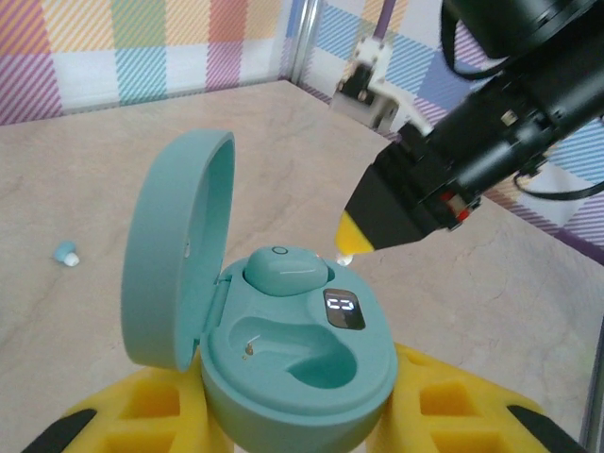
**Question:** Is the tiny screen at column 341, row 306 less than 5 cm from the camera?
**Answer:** Nope.

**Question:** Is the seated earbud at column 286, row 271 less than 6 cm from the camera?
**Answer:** Nope.

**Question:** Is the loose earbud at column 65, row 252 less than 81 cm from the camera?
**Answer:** Yep.

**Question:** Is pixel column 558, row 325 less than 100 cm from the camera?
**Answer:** Yep.

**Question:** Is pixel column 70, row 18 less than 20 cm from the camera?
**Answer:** Nope.

